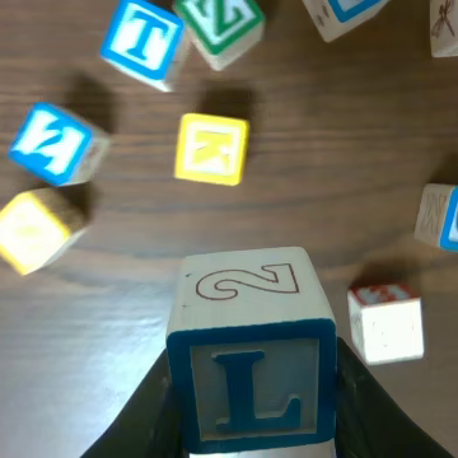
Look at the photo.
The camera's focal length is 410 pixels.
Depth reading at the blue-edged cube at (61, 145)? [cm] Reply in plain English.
Depth: 18.7 centimeters.
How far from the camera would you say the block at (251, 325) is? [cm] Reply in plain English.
7.5 centimeters from the camera.
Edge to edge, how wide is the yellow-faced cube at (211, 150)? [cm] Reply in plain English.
About 3.0 centimeters across.
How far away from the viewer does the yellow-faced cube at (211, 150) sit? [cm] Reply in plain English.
That's 18.9 centimeters.
